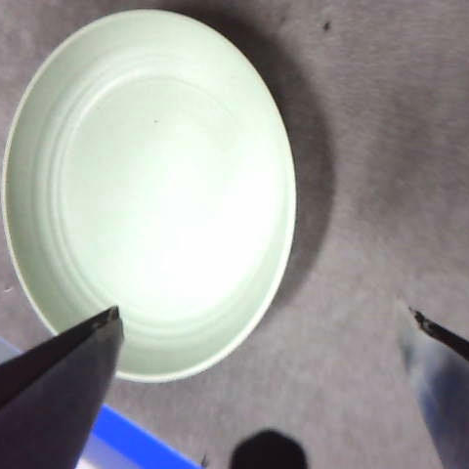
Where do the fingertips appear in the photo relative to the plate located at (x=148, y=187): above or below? Below.
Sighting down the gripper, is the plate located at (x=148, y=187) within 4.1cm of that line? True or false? False.
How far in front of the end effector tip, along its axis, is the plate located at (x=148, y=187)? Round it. ~14cm.
